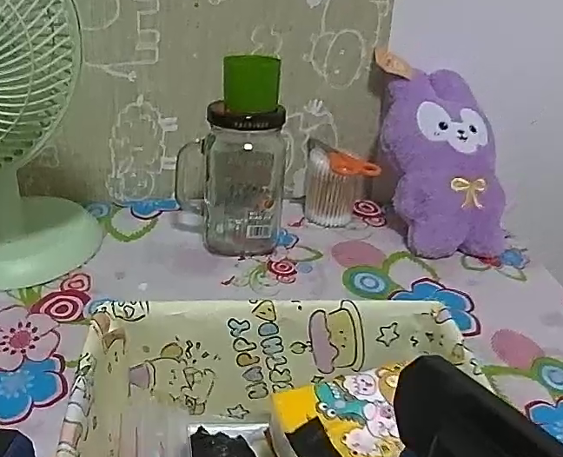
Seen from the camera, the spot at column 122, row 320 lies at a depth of 27 centimetres.
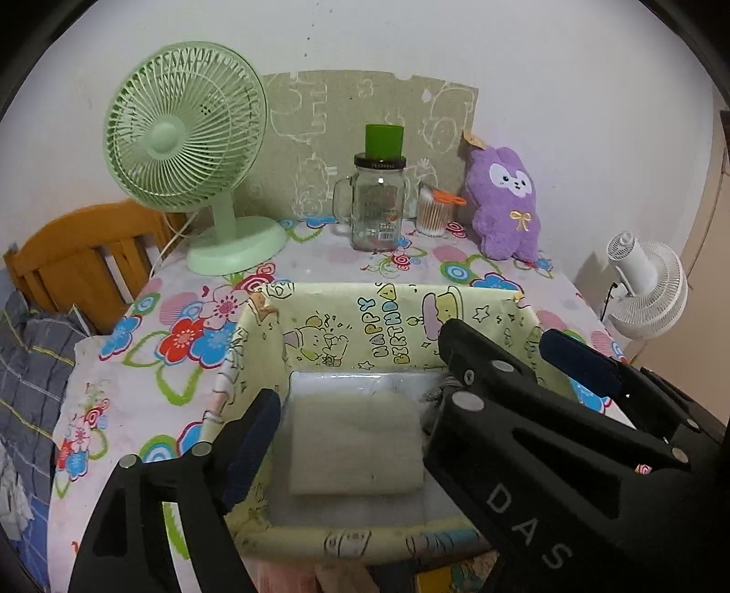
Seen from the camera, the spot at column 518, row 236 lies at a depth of 40 centimetres.
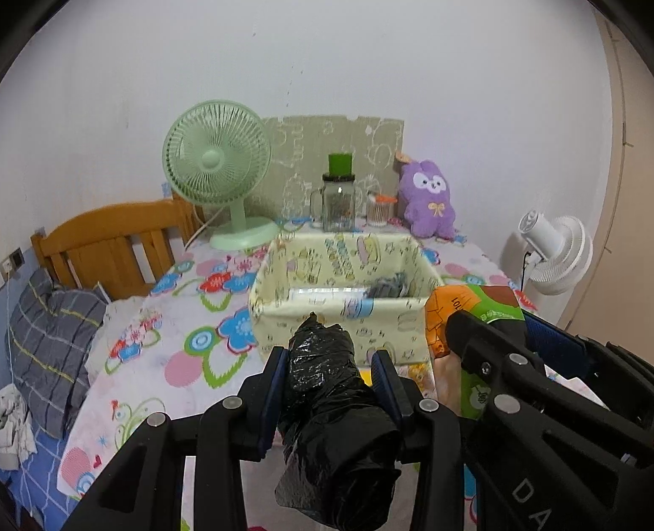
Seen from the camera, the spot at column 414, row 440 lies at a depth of 6 centimetres.
